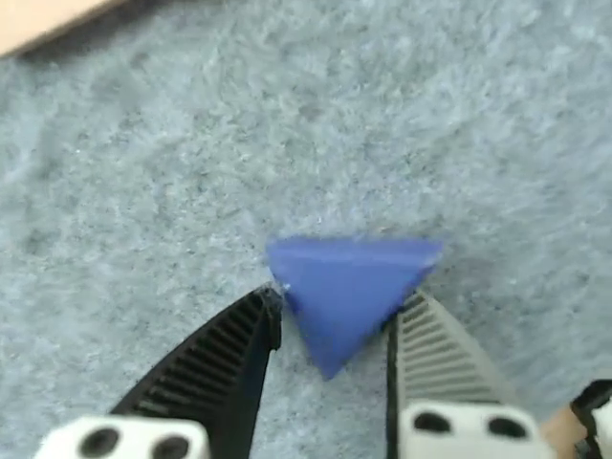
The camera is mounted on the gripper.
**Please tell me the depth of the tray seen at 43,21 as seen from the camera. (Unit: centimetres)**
Roughly 8.3 centimetres.

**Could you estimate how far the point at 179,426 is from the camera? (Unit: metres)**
Roughly 0.073 metres.

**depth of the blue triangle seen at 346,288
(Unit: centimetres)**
Roughly 10.6 centimetres.

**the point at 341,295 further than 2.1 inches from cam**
Yes.

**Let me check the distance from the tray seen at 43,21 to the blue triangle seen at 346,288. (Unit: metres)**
Roughly 0.085 metres.

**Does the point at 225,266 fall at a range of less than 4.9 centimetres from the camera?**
No.

